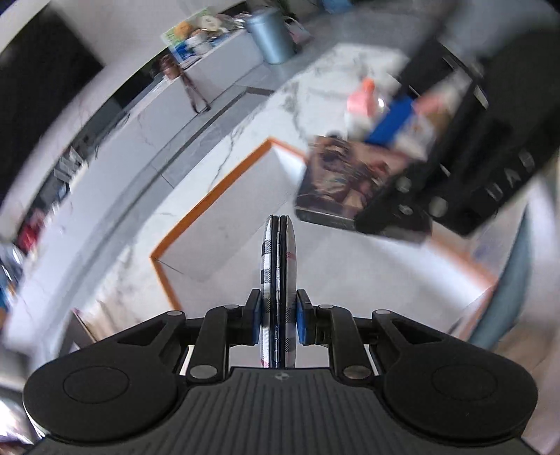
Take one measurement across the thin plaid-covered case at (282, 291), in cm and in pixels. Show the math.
Physical span: about 1.8 cm
Edge pixels: (260, 291), (296, 291)
Apparent span = 296 - 260 = 36 px
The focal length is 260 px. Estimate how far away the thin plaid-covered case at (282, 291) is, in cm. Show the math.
Distance = focal length * physical span / apparent span = 260 * 1.8 / 36 = 13.0 cm
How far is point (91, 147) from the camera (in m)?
1.32
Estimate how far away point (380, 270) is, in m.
0.29
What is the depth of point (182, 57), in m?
1.43
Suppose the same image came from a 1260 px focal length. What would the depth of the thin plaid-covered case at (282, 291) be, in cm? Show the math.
Distance = focal length * physical span / apparent span = 1260 * 1.8 / 36 = 63.0 cm
